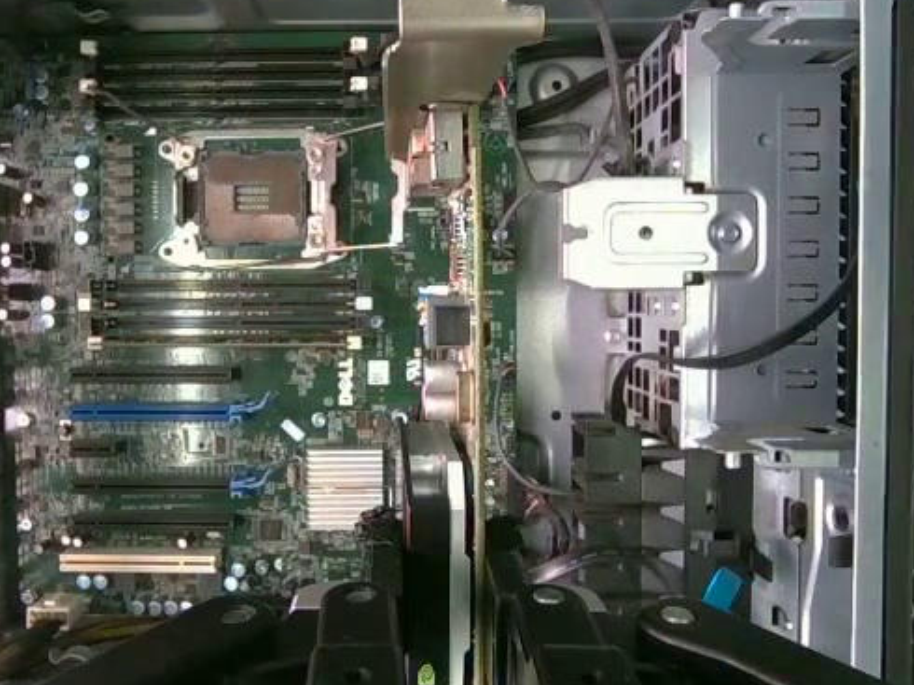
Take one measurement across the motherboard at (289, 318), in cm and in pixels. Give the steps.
Real size ≈ 28.2 cm
Opposite edges: (2, 330), (512, 309)
Apparent size = sqrt((512 - 2)^2 + (330 - 309)^2) = 510 px
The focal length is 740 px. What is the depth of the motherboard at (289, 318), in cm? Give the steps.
Depth = focal length * real size / apparent size = 740 * 28.2 / 510 = 40.9 cm
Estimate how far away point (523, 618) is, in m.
0.104
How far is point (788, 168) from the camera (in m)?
0.319
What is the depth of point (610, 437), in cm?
32.8
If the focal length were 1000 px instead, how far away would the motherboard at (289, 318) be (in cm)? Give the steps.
Depth = focal length * real size / apparent size = 1000 * 28.2 / 510 = 55.3 cm
